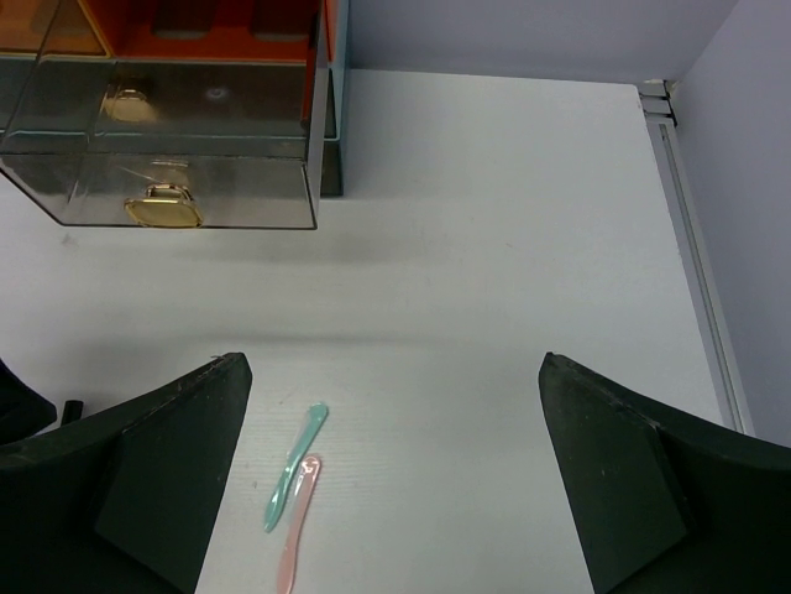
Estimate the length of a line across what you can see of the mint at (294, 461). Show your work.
True span ~ 10.4 cm
Edge pixels: (264, 528), (322, 403)
Apparent span = sqrt((322 - 264)**2 + (528 - 403)**2) = 138 px
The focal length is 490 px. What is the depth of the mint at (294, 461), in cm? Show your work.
Depth = focal length * true span / apparent span = 490 * 10.4 / 138 = 36.9 cm
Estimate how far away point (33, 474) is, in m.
0.06
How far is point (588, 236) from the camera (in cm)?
50.1
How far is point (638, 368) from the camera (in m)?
0.44
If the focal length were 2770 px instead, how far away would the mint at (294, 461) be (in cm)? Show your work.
Depth = focal length * true span / apparent span = 2770 * 10.4 / 138 = 208.8 cm
